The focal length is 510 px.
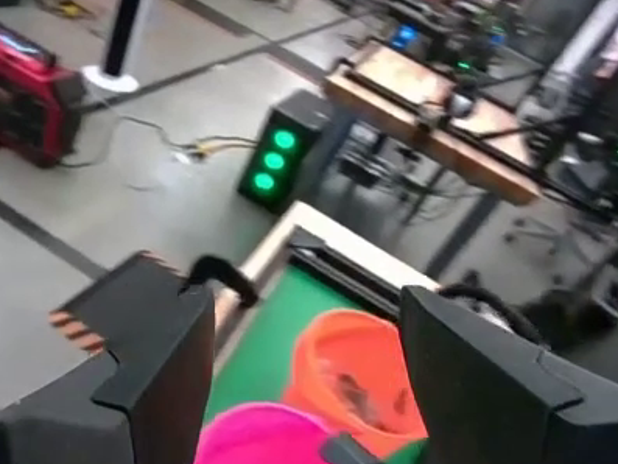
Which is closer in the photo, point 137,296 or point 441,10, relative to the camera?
point 137,296

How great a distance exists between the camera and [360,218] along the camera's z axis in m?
2.68

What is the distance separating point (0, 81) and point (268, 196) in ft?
4.01

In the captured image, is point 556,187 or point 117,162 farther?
point 117,162

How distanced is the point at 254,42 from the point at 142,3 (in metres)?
2.07

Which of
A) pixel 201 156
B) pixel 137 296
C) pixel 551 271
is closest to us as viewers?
pixel 137 296

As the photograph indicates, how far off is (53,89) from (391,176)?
176.0cm

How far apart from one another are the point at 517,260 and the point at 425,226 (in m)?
0.72

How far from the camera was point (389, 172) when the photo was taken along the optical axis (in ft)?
9.32

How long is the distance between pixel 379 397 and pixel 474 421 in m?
0.44

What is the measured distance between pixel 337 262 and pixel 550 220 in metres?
3.42

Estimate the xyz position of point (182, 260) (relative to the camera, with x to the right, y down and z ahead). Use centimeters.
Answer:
(-49.3, 11.2, 193.5)

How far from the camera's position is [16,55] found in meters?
1.78

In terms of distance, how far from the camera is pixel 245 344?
1.959ft

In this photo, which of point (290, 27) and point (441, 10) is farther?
point (290, 27)

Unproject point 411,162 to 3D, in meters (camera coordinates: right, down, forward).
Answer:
(0.618, -0.423, 3.130)

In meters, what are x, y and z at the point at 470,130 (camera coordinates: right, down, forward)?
(0.542, -0.345, 1.745)

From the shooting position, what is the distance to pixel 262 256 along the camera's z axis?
0.72 m

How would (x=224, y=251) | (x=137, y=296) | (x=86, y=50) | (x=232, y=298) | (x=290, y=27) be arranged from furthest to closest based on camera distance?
(x=290, y=27), (x=86, y=50), (x=224, y=251), (x=137, y=296), (x=232, y=298)

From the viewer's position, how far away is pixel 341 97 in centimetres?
166.4

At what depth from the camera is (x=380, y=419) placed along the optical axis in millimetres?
501

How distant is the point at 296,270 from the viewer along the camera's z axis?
0.75 m

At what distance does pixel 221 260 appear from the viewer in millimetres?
632
